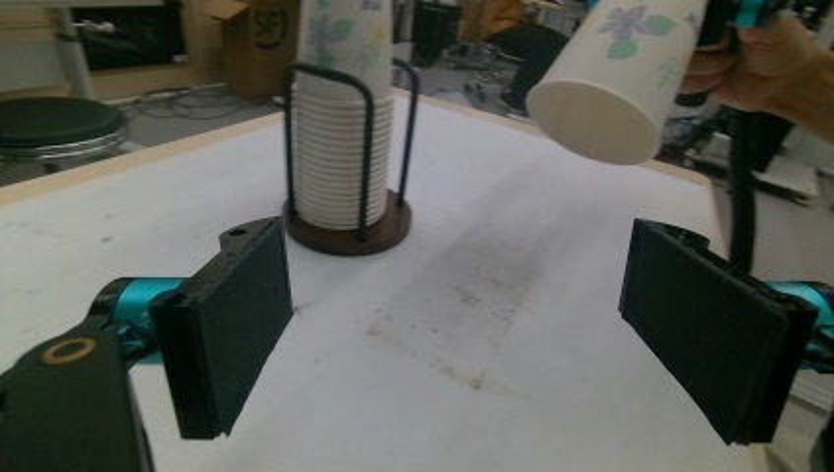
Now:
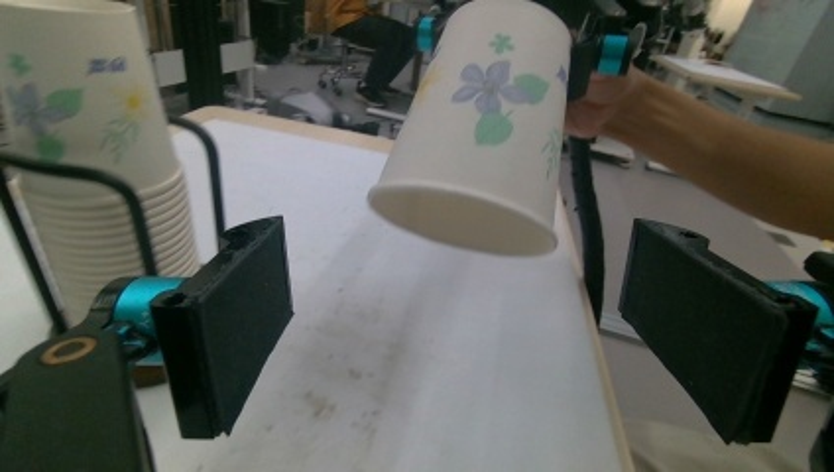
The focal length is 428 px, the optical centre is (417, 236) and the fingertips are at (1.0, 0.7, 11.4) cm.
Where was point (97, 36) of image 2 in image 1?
out of view
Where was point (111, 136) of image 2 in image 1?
[362, 56]
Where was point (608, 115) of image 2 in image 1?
[774, 88]
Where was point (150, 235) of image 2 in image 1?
[373, 136]
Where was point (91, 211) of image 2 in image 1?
[341, 110]
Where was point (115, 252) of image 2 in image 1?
[347, 145]
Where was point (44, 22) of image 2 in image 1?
out of view
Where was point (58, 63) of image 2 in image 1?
[344, 2]
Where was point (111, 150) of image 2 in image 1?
[360, 66]
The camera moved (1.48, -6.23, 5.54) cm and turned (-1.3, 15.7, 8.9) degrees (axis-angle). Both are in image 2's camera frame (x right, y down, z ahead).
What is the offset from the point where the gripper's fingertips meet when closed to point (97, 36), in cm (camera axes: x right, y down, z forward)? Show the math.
In image 1: out of view, so can't triangulate
Depth ≈ 17.6 cm
Right of the camera ≈ -13.3 cm
Down from the camera ≈ -8.3 cm
From the fingertips = (right, down, depth) − fingertips = (-13.3, -8.3, 17.6) − (1.0, 0.7, 11.4) = (-14.3, -9.0, 6.2) cm
Between the fingers? no
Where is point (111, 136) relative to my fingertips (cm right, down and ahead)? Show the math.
In image 1: (362, 56)
Lens distortion: small
With the camera's turn undone = (362, 56) rotated by (1.3, -15.7, -8.9) degrees = (202, 49)
Parallax in x = 202 − 111 = 91 px
Pixels from centre = 202 − 417 = -215 px
Depth = (focal length × move right − pixels from centre × move ahead) ÷ parallax = (428 × 1.48 − (-215) × 5.54) ÷ 91 = (633.44 − (-1191.1)) ÷ 91 = 1824.54 ÷ 91 = 20.0 cm
Right of the camera ≈ -14.5 cm
Down from the camera ≈ -4.7 cm
From the fingertips = (right, down, depth) − fingertips = (-14.5, -4.7, 20.0) − (1.0, 0.7, 11.4) = (-15.5, -5.4, 8.6) cm
Between the fingers? no
